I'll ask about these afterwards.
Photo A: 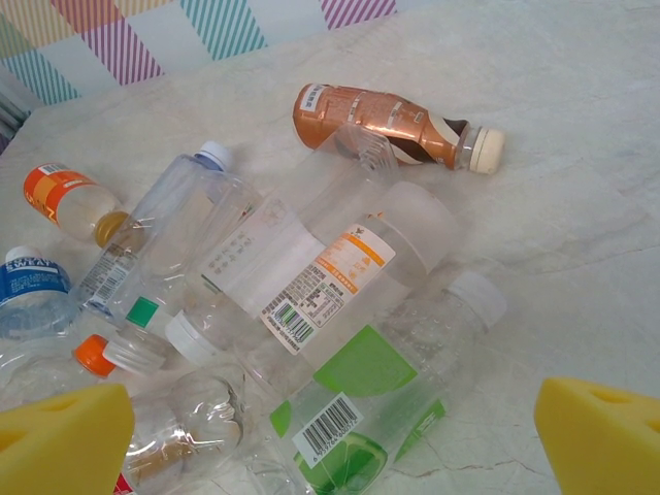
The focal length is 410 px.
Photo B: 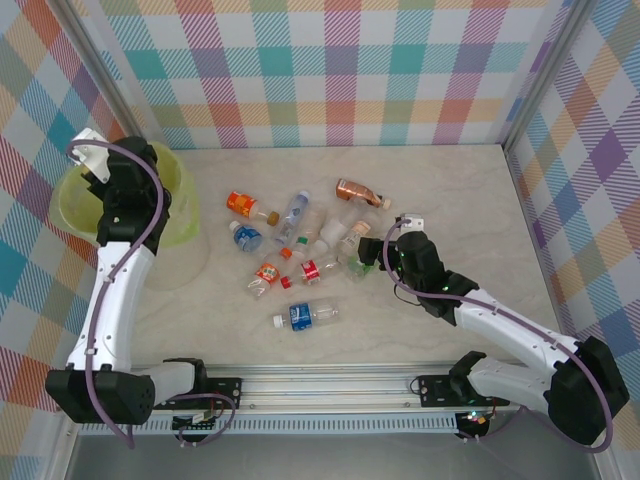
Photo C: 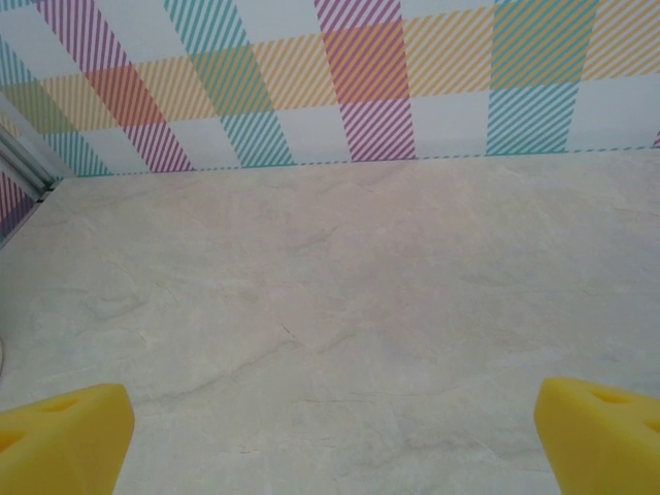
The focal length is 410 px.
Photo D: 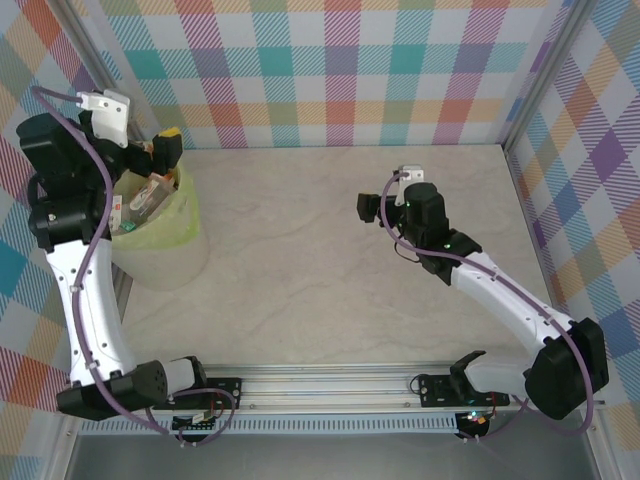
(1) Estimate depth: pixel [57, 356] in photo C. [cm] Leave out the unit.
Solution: 45.6
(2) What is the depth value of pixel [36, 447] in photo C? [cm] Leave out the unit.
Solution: 6.5
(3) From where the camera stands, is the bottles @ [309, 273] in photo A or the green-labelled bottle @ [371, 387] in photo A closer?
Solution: green-labelled bottle
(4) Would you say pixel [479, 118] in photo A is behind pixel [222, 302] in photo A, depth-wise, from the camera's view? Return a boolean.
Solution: true
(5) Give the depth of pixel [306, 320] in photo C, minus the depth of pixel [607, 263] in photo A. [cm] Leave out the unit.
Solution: 16.2
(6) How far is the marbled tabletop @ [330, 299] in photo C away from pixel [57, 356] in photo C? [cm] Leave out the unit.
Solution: 32.1
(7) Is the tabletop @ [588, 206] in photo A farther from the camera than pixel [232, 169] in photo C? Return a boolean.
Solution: false
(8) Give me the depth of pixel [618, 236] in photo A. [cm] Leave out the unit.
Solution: 25.0
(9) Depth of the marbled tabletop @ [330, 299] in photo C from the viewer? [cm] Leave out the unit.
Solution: 41.5
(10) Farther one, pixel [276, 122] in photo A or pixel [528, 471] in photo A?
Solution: pixel [276, 122] in photo A
